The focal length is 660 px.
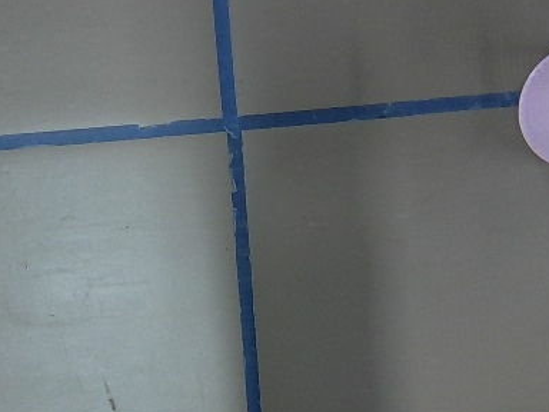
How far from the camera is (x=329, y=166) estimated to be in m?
0.462

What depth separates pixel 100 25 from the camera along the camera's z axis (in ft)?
1.413

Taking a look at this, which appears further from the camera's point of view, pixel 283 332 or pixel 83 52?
pixel 283 332

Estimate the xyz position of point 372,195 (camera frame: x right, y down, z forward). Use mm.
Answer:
(67, -7, 468)

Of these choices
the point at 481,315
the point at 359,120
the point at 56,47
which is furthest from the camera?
the point at 481,315

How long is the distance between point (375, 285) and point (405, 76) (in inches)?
5.71

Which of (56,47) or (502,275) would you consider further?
(502,275)

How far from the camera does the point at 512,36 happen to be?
46.1 cm

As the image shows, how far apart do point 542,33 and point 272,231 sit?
0.221 metres

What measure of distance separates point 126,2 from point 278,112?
0.123 meters

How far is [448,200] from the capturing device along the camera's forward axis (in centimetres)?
47.4

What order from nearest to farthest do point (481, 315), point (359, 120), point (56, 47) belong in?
point (56, 47) → point (359, 120) → point (481, 315)

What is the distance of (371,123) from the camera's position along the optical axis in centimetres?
46.0

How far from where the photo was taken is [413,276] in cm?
48.0

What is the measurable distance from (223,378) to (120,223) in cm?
13.5

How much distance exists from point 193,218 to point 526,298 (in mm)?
244

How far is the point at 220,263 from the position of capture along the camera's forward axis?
0.464 metres

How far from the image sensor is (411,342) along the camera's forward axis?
487 millimetres

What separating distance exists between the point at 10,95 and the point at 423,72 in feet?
0.907

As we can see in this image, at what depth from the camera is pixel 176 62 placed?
0.440m

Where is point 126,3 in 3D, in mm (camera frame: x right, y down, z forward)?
(-97, -132, 430)

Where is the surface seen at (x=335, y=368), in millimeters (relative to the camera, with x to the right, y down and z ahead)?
(44, 118, 485)

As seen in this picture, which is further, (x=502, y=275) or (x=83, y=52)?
(x=502, y=275)
